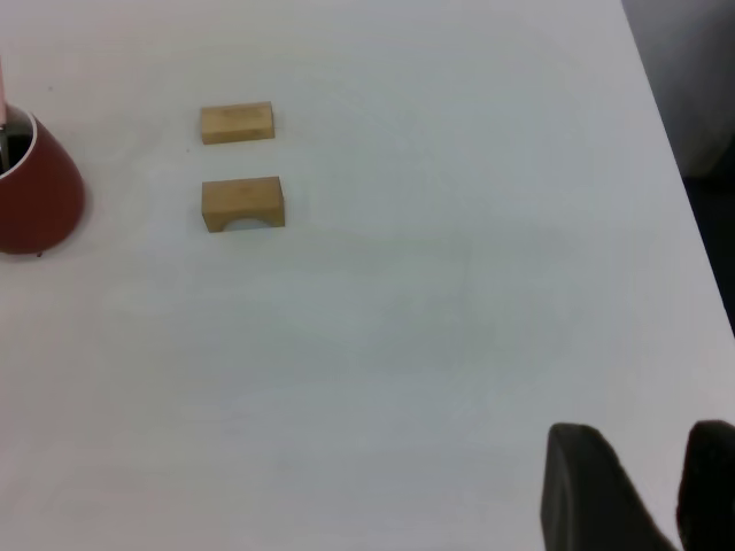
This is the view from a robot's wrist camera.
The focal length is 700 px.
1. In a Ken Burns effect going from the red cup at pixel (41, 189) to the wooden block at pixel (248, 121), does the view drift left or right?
right
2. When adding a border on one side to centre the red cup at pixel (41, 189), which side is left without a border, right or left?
right
